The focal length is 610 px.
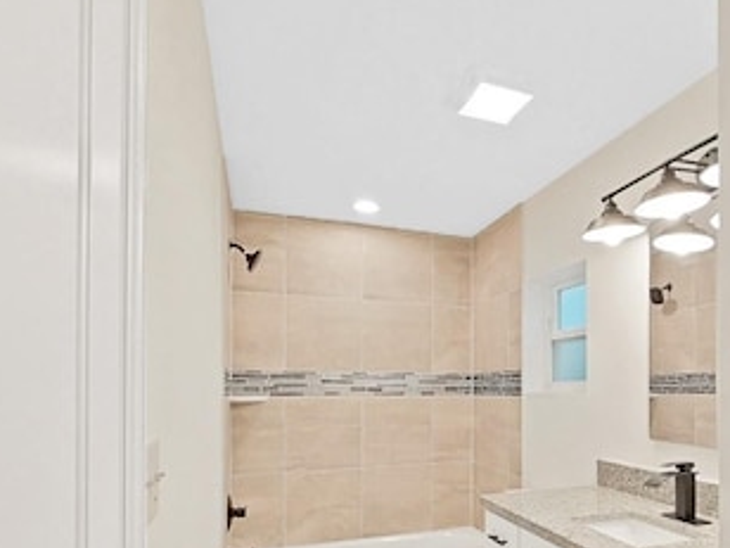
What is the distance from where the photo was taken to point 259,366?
3.97 metres

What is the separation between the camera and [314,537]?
3.79m

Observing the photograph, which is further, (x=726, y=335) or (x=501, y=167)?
(x=501, y=167)

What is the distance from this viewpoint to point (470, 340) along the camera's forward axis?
13.9 ft

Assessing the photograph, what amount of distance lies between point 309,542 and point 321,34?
2.91 metres

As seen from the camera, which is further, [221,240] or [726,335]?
[221,240]

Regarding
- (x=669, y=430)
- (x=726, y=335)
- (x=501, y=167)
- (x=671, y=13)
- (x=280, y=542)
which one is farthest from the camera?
(x=280, y=542)

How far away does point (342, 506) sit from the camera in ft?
12.7

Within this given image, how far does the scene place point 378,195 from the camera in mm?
3625

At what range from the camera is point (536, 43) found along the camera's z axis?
200 cm

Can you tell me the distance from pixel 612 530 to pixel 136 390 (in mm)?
1635

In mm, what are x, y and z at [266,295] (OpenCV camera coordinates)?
(-546, 172, 4071)

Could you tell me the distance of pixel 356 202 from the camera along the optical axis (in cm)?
378

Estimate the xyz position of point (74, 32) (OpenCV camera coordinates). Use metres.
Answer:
(-0.24, -0.20, 0.68)

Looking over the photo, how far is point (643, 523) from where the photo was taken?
187 cm

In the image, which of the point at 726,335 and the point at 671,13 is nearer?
the point at 726,335

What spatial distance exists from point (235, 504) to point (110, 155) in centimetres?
339

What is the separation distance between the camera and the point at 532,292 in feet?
11.1

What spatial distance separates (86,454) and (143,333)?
228mm

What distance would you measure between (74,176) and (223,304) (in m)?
2.66

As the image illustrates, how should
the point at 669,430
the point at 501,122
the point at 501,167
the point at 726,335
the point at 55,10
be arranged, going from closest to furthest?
the point at 55,10, the point at 726,335, the point at 669,430, the point at 501,122, the point at 501,167

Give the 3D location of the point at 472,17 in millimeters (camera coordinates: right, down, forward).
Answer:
(341, -722, 1915)

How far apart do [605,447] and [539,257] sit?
1183 millimetres
